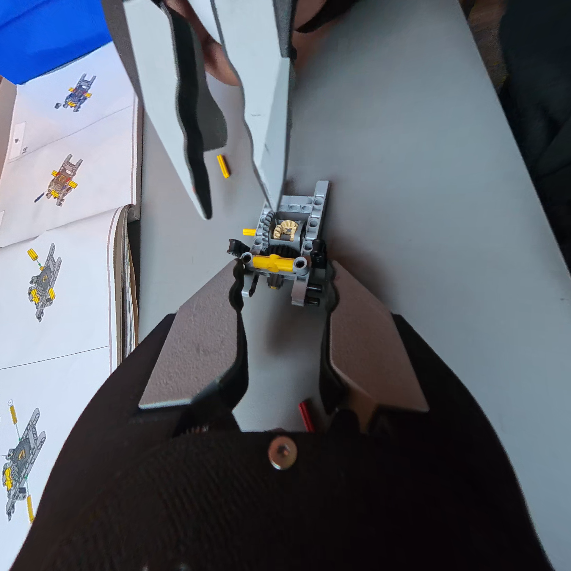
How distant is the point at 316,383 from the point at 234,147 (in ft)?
0.63

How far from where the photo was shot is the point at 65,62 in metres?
0.32

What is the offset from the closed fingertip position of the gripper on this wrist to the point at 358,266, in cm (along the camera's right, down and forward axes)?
(4.6, 0.3, -0.3)

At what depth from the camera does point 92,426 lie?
5.8 cm

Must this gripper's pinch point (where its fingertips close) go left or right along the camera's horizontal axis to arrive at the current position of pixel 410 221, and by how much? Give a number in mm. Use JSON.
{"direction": "right", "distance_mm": 77}

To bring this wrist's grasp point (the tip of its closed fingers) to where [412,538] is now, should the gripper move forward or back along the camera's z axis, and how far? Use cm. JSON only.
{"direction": "back", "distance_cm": 11.3}

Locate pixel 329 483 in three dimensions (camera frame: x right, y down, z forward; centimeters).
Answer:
(0.8, 3.8, 4.6)

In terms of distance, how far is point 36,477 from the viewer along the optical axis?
6.44 inches

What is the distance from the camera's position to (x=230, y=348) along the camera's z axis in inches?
3.07

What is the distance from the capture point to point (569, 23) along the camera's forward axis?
0.12 meters

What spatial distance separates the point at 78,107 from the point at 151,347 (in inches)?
14.18

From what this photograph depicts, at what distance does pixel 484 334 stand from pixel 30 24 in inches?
21.33

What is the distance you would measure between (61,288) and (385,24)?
1.113 feet

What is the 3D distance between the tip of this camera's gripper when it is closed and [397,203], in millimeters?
81

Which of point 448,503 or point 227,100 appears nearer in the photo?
point 448,503

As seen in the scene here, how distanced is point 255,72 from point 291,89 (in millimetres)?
17

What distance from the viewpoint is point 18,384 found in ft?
0.62

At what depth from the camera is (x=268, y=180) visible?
0.12 metres

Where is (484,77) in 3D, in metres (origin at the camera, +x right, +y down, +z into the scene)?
(0.132, -0.138, 0.159)

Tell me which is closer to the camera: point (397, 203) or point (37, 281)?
point (397, 203)

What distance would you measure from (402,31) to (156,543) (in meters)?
0.30

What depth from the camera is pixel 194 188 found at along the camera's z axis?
13.7 centimetres

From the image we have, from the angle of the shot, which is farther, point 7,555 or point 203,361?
point 7,555

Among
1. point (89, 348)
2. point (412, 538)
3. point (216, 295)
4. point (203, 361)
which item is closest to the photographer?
point (412, 538)

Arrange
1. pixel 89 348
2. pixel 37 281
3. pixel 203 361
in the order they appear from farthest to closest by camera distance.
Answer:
pixel 37 281
pixel 89 348
pixel 203 361

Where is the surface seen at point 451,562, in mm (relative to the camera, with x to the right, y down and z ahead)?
(26, 43, 37)

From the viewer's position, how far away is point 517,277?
125mm
